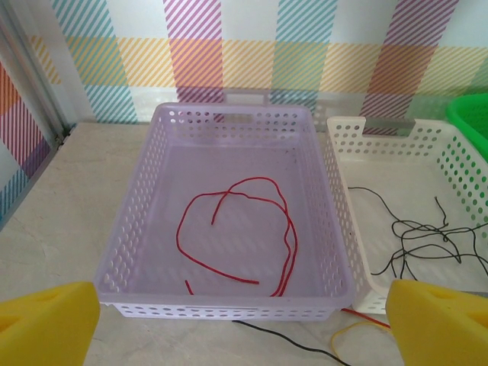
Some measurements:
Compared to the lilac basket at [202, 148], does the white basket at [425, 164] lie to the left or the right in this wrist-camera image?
right

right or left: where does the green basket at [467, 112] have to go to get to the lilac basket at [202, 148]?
left

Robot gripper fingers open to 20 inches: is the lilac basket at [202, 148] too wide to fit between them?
No

